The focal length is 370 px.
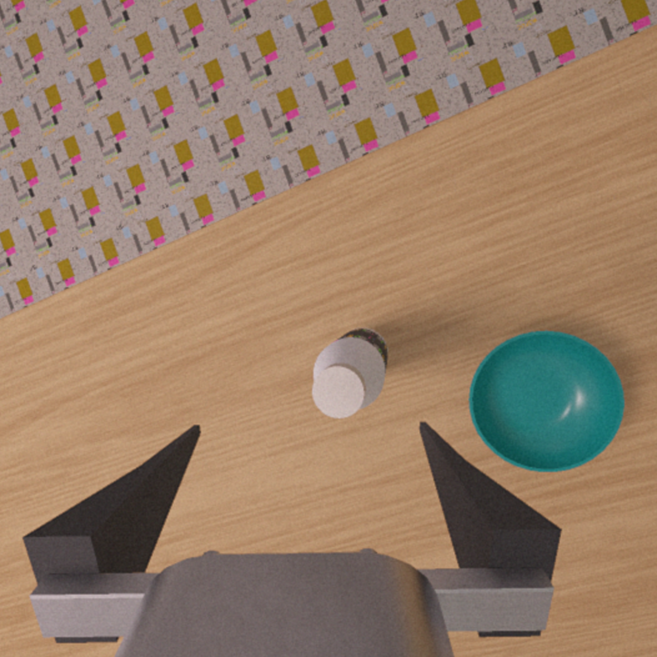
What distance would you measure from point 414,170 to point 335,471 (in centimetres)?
30.7

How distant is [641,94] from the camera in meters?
0.313

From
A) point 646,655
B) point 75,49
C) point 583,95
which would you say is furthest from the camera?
point 75,49

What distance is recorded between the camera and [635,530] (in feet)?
1.118

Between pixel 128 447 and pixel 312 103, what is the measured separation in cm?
95.9

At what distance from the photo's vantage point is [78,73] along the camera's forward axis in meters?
1.122

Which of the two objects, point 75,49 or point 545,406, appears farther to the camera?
point 75,49

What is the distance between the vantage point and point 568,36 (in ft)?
2.900

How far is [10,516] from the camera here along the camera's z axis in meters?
0.466

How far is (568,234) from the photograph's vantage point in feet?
1.086

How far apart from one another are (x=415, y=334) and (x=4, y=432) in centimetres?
50.0

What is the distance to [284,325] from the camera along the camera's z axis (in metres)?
0.385

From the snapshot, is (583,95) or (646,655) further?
(646,655)

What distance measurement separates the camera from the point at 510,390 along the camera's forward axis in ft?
1.137

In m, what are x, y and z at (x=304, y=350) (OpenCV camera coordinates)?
(-0.024, 0.023, 0.383)

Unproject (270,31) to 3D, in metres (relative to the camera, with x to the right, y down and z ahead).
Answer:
(-0.158, -0.809, 1.010)

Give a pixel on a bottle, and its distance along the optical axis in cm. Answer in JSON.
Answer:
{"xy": [345, 380], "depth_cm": 21.4}

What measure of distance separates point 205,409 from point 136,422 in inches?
3.38

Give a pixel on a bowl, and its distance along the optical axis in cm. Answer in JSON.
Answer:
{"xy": [546, 401], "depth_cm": 34.2}
